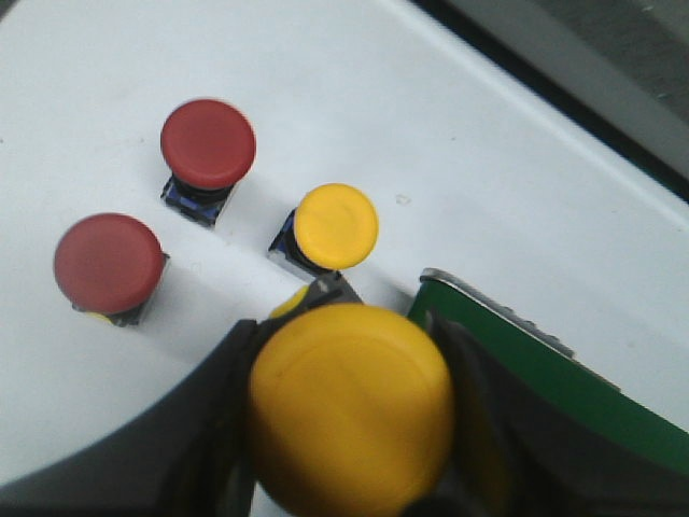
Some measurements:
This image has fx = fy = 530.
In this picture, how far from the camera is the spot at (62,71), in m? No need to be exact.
About 0.28 m.
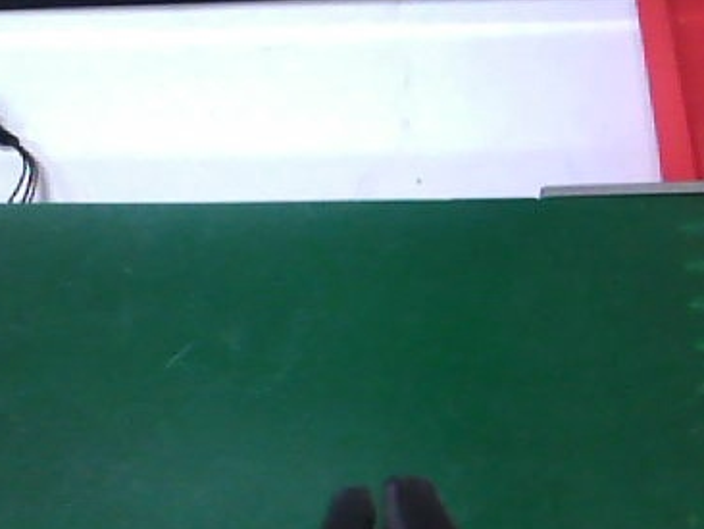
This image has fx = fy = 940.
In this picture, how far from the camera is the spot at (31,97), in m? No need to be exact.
About 0.47 m.
